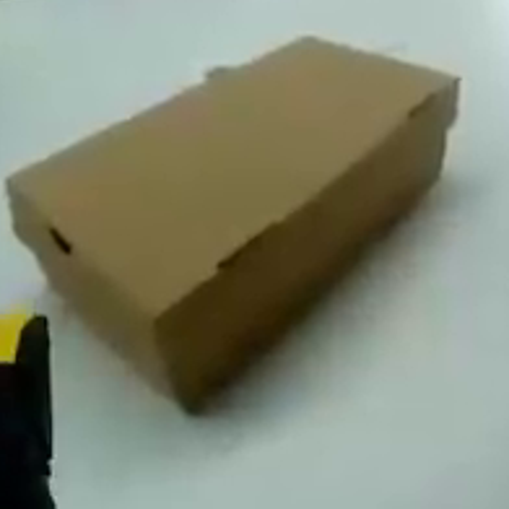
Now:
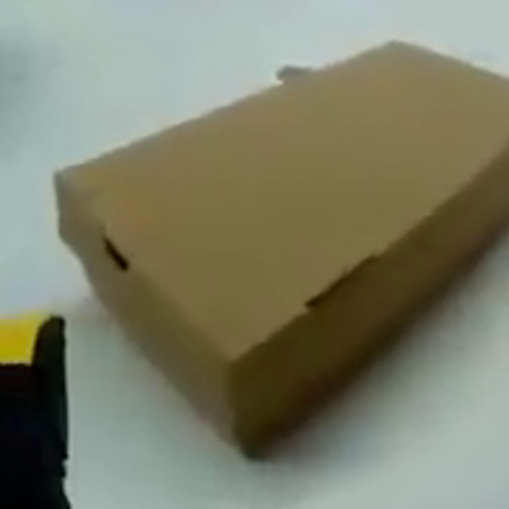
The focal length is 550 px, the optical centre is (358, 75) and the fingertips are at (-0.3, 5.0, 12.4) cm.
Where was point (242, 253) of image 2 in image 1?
[165, 229]
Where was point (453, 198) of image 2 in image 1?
[347, 173]
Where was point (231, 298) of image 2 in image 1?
[155, 264]
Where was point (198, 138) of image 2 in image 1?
[130, 137]
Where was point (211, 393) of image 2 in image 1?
[145, 352]
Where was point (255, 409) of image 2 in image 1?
[188, 363]
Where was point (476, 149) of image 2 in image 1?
[372, 128]
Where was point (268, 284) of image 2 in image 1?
[187, 250]
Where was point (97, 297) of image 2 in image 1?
[51, 285]
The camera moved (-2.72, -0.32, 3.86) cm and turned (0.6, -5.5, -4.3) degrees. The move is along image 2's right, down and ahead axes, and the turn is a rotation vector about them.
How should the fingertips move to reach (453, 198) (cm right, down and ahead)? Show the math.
Same point in image 1: (347, 173)
Lens distortion: small
Without the rotation = (347, 173) rotated by (-0.6, 5.5, 4.3) degrees = (392, 180)
Parallax in x = 392 − 453 = -61 px
Pixels from centre = 392 − 358 = 34 px
Depth = (focal length × move right − pixels from centre × move ahead) / parallax = (550 × (-2.72) − 34 × 3.86) / (-61) = (-1496 − 131.24) / (-61) = -1627.24 / (-61) = 26.7 cm
Right of the camera ≈ 4.7 cm
Down from the camera ≈ 6.1 cm
Offset = (right, down, depth) − fingertips = (4.7, 6.1, 26.7) − (-0.3, 5.0, 12.4) = (5.0, 1.1, 14.3) cm
Between the fingers? no
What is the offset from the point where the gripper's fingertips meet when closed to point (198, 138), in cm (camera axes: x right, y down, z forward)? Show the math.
Same point in image 1: (130, 137)
Lens distortion: too large to triangulate
Depth ≈ 30.2 cm
Right of the camera ≈ -9.1 cm
Down from the camera ≈ 3.6 cm
Offset = (right, down, depth) − fingertips = (-9.1, 3.6, 30.2) − (-0.3, 5.0, 12.4) = (-8.8, -1.4, 17.8) cm
Between the fingers? no
